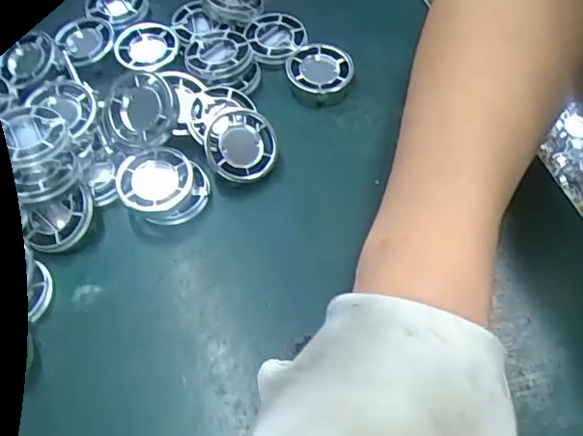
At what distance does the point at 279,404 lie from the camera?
18.9cm

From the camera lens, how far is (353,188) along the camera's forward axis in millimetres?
311

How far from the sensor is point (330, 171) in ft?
1.039

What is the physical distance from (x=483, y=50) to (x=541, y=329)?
132mm

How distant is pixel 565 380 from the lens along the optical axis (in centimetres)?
25.4

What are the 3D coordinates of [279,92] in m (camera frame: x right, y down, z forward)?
(-0.007, -0.074, 0.342)

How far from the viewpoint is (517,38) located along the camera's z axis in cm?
27.0

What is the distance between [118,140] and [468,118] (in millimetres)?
173

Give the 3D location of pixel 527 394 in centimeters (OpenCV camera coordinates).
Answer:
(10.2, 7.6, 25.1)

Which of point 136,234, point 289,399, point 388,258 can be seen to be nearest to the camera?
point 289,399

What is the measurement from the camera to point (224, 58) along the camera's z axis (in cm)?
33.7

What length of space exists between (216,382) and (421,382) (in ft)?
0.527

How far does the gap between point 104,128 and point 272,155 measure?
90 millimetres

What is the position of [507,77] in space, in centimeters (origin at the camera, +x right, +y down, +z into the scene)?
(9.7, -6.3, 26.2)

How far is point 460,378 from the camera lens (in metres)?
0.181

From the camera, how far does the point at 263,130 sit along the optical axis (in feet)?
1.009

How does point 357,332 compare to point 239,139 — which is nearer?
point 357,332

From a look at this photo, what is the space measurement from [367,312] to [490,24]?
6.25 inches

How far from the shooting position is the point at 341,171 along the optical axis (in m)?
0.317

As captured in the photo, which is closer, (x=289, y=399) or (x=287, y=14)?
(x=289, y=399)

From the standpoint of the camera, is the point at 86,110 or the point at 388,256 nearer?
the point at 388,256

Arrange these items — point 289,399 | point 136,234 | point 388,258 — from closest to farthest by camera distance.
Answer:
point 289,399 → point 388,258 → point 136,234

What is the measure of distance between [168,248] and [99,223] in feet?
0.121
